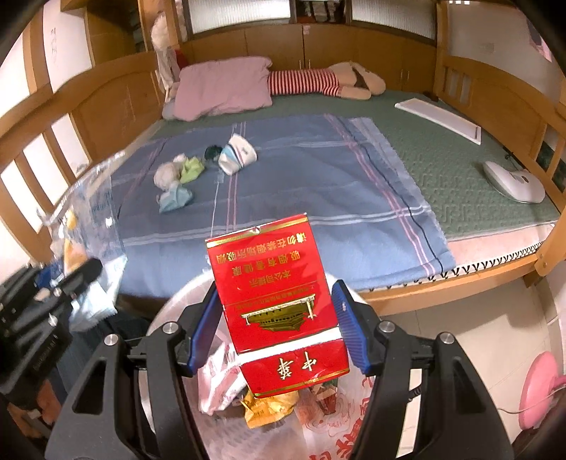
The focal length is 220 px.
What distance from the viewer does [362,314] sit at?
0.082 meters

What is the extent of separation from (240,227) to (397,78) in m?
1.642

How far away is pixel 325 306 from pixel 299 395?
0.737ft

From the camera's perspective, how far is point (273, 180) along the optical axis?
489 mm

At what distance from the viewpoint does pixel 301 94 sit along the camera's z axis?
1031 mm

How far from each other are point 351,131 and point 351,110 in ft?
0.875

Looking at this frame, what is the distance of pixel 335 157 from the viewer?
536 millimetres

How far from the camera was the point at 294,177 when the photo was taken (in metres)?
0.491

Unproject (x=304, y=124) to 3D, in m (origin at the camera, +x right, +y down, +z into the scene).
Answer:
(0.087, -0.372, 0.705)

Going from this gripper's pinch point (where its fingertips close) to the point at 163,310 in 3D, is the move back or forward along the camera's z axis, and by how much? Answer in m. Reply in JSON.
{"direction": "forward", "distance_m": 0.105}

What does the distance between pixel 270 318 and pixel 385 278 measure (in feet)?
0.909

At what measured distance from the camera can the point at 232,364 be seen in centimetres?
22.2

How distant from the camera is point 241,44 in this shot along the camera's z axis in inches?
41.29

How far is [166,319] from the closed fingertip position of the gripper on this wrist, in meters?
0.193

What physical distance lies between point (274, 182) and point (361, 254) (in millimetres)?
252

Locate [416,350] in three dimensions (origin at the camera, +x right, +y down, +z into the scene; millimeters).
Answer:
(51, 45, 60)

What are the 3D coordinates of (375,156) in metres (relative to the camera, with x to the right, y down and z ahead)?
(0.261, -0.200, 0.534)

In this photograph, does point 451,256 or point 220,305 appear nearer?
point 220,305

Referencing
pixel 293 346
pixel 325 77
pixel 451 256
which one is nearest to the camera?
pixel 293 346

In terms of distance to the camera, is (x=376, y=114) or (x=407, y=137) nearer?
(x=407, y=137)

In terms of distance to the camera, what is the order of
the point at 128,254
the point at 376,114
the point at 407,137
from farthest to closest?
the point at 376,114
the point at 407,137
the point at 128,254

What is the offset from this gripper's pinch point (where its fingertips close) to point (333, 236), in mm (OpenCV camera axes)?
(91, -24, 239)

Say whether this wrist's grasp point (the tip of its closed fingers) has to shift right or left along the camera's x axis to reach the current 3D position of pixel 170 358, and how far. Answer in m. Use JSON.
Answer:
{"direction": "left", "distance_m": 0.037}

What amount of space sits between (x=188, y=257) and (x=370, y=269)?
312 millimetres

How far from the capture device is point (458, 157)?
0.545 meters

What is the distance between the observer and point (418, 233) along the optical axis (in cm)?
35.2

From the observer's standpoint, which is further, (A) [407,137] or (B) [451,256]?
(A) [407,137]
